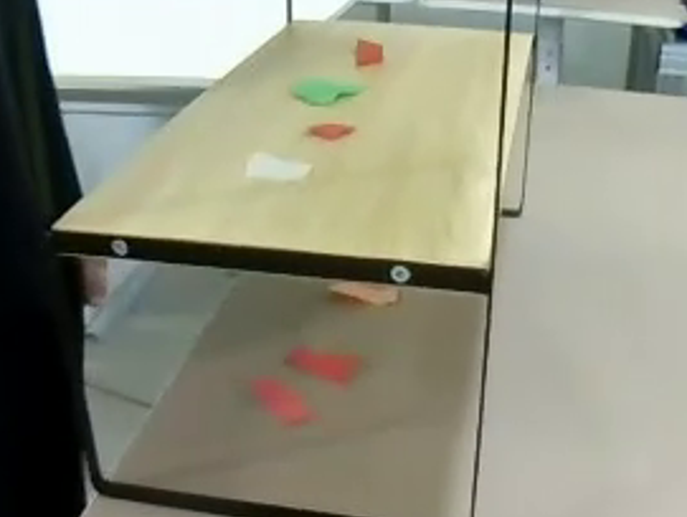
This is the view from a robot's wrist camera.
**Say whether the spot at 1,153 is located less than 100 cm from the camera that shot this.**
Yes.

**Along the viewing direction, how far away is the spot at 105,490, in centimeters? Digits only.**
48.5

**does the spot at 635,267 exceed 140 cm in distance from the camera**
No.

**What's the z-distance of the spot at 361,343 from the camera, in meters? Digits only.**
0.616

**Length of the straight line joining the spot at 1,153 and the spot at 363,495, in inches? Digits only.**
14.6

